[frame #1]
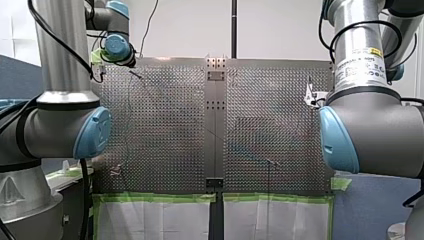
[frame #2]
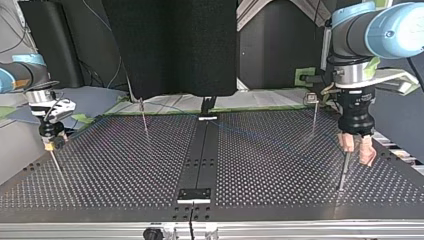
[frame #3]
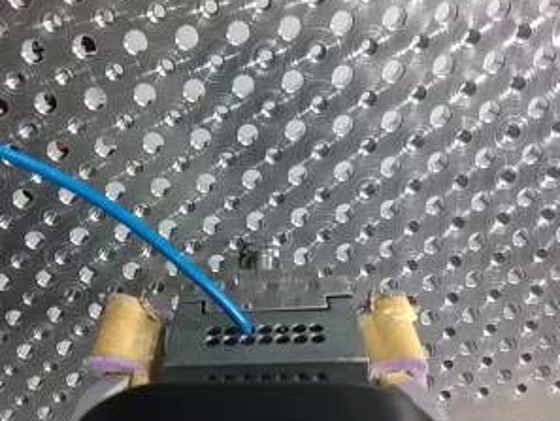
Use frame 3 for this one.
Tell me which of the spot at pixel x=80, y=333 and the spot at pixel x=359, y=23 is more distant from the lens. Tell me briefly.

The spot at pixel x=80, y=333 is deeper.

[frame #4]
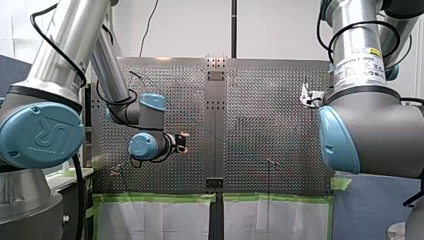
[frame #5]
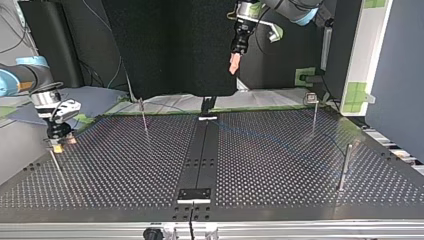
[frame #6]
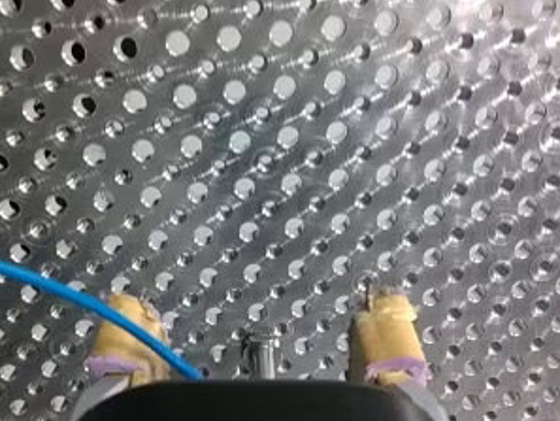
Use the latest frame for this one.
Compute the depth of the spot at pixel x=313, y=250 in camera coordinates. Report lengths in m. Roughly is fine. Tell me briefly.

The camera is 0.25 metres from the spot at pixel x=313, y=250.

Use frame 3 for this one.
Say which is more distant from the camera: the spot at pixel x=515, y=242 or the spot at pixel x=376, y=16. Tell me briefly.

The spot at pixel x=515, y=242, I'd say.

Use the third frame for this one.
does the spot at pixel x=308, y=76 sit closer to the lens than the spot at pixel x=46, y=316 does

Yes

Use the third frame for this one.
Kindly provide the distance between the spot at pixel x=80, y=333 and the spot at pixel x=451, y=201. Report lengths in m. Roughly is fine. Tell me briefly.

Around 0.18 metres.

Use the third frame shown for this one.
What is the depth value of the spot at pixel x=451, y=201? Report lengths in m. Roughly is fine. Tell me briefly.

Around 0.25 metres.

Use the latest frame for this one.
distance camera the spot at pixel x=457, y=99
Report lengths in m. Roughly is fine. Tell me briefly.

Around 0.23 metres.

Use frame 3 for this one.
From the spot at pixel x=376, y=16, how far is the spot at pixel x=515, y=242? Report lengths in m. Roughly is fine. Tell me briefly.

About 0.12 metres, straight-line.

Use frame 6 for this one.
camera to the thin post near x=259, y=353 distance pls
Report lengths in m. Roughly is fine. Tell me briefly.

It's 0.25 metres away.

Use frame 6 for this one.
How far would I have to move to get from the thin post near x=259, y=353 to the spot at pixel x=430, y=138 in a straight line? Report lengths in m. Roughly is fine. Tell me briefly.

~0.12 metres

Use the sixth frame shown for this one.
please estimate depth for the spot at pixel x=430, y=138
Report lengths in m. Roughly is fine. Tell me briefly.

Its depth is about 0.24 metres.

